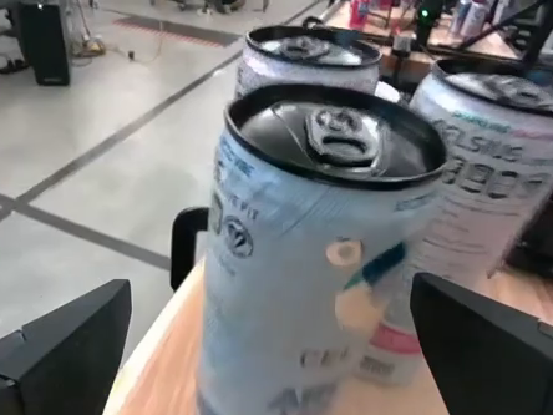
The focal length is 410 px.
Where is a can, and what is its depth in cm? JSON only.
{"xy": [318, 55], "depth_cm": 14.6}
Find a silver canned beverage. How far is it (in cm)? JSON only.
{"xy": [331, 157], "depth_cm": 8.0}
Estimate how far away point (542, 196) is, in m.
0.145
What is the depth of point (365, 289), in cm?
9.3
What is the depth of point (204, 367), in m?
0.137
